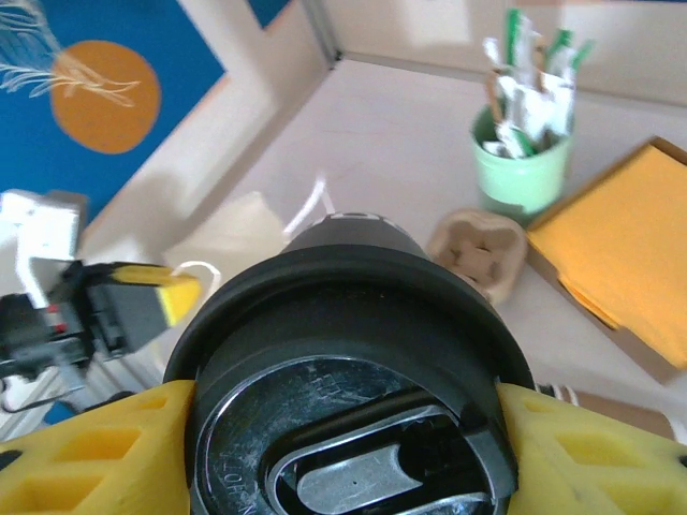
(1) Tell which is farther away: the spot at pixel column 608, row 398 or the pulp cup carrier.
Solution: pulp cup carrier
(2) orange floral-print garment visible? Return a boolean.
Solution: False
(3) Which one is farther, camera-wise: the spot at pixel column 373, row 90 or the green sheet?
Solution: Not in the image
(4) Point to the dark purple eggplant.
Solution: No dark purple eggplant in view
